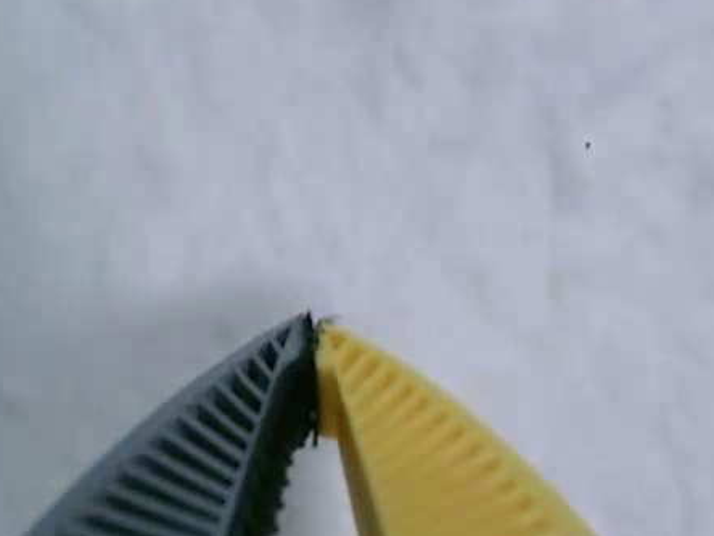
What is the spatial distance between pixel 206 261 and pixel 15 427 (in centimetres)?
5.0

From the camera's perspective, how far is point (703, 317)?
0.137 metres

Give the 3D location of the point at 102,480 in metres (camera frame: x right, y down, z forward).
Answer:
(-0.031, 0.025, 0.089)

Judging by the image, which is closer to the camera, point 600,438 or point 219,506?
point 219,506

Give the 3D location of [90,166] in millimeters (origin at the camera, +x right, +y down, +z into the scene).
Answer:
(-55, -21, 150)

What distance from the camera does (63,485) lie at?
145 millimetres

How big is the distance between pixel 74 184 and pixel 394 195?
66mm

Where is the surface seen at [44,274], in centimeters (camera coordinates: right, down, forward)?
(-6.3, 0.1, 14.9)

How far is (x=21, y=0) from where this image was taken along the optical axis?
0.154 m

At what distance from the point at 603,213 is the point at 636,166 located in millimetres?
11

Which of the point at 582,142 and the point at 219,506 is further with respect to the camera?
the point at 582,142

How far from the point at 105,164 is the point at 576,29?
0.100 m

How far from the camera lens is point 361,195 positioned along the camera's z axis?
14.4 cm

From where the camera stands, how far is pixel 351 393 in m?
0.110

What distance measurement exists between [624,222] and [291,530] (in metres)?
0.086

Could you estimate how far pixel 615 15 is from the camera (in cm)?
14.2

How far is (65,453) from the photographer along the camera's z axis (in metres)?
0.146

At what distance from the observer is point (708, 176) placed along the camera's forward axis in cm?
13.9

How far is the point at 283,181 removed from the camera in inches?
5.74

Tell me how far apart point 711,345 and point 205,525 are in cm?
9.9
